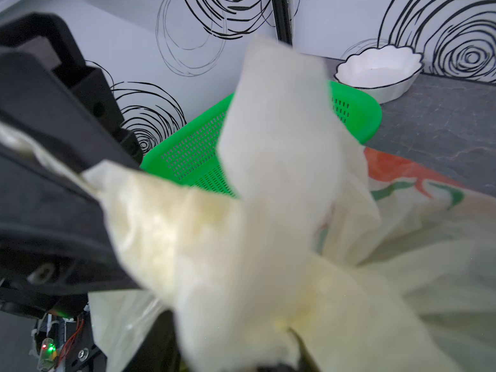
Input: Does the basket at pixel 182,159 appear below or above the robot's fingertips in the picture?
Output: The basket at pixel 182,159 appears above the robot's fingertips in the picture.
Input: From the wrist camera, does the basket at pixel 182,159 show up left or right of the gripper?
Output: left
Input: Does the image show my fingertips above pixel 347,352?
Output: Yes.
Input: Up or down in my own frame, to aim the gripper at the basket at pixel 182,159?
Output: You'd move down.
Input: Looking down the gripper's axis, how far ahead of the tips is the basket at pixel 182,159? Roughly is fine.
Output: Around 14 inches forward.
